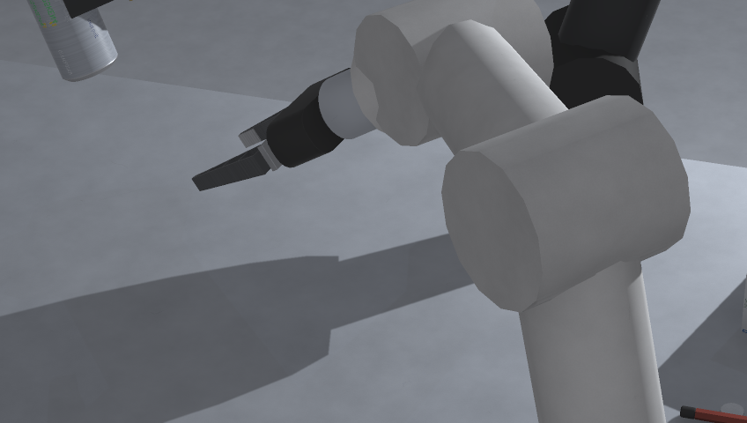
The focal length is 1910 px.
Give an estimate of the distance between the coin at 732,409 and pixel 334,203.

0.45m

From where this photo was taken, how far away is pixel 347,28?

3.83m

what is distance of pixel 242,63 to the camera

3.73m

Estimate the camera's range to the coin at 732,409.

1.54m

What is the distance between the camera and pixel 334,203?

1.81m

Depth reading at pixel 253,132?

1.63m

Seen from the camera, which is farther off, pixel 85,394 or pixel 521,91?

pixel 85,394

